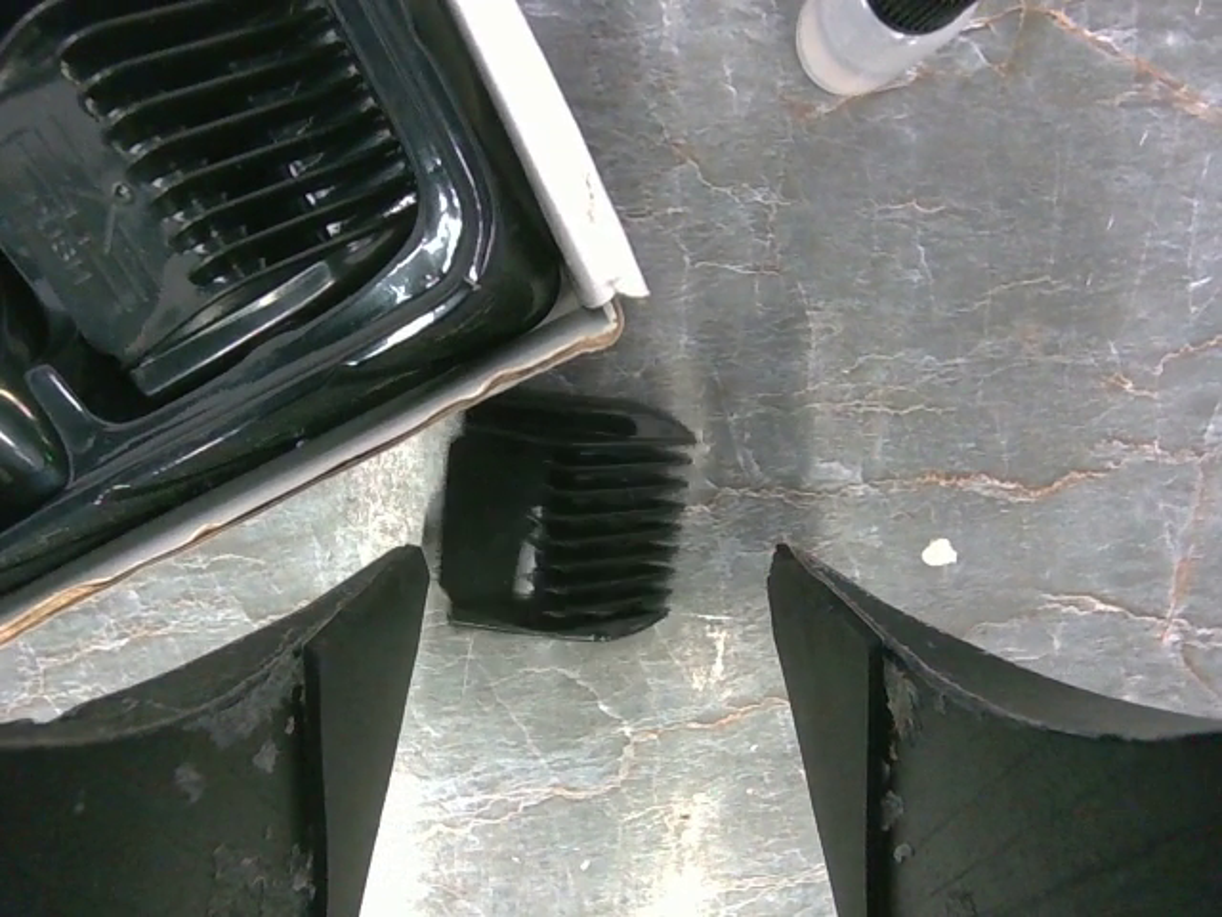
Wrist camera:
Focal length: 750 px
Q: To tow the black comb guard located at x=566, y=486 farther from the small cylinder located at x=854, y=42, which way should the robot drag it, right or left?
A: left
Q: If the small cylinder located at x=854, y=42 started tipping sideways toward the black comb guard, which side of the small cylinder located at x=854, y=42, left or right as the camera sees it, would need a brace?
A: left
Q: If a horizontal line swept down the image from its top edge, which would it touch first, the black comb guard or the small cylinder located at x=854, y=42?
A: the small cylinder
